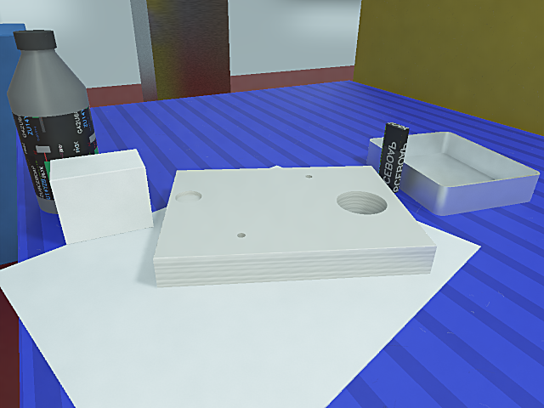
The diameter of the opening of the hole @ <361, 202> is 4 cm.
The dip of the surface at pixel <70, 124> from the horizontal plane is 90°.
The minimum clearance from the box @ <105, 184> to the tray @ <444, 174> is 26 cm.
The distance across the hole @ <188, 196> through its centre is 2 cm.
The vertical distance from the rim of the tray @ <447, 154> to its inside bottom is 3 cm.
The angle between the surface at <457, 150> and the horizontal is 90°.
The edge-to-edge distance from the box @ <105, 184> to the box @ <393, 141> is 24 cm.
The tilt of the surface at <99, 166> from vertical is 90°.
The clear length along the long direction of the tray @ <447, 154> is 14 cm.
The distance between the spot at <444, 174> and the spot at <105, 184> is 37 cm.
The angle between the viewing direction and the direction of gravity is 62°.
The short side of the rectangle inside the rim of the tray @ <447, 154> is 12 cm.
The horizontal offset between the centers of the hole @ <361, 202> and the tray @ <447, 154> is 16 cm.
